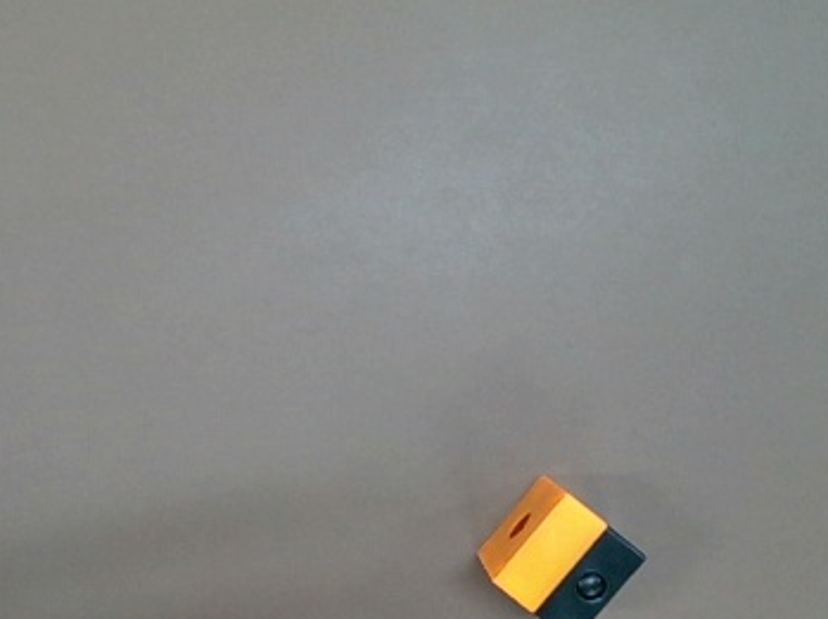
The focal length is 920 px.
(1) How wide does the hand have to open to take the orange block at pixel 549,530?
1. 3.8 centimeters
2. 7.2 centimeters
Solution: 2
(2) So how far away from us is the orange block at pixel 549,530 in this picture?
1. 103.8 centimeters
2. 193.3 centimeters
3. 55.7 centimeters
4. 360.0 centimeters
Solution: 3
